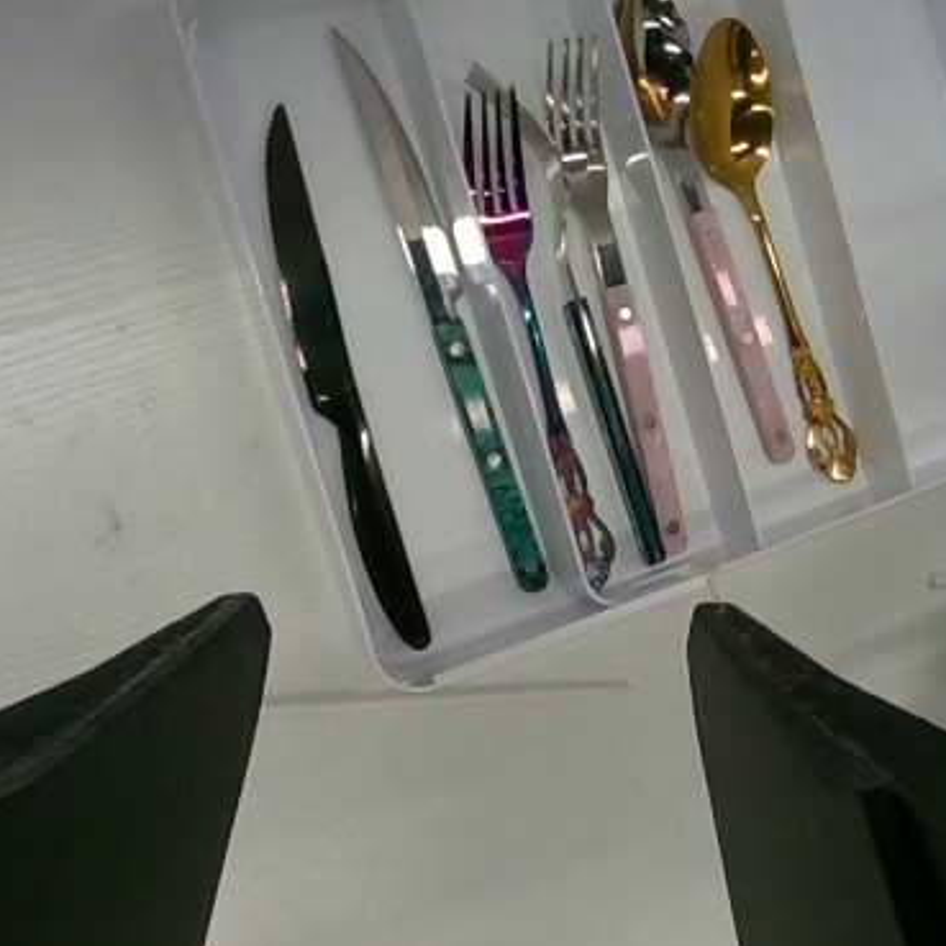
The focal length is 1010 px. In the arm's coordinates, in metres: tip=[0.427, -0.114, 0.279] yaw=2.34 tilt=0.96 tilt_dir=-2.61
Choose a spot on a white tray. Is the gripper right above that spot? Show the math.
White tray: pixel (898, 157)
Where the gripper would land: (294, 571)
Error right in the image ≈ 0.271 m
Error up in the image ≈ 0.193 m
Image right, in the arm's axes = (cos(yaw), sin(yaw)) = (cos(2.34), sin(2.34)) = (-0.696, 0.718)
Image up, in the arm's axes = (-sin(yaw), cos(yaw)) = (-0.718, -0.696)
Move = error right × image right + error up × image up = 0.271 × (-0.696, 0.718) + 0.193 × (-0.718, -0.696) = (-0.327, 0.060) m
Target = tip + move = (0.427, -0.114) + (-0.327, 0.060) = (0.100, -0.054) m
Length of the move = √((-0.327)² + 0.060²) = 0.332 m
Lined up (within 0.02 m)? 0.332 ≥ 0.02, so no
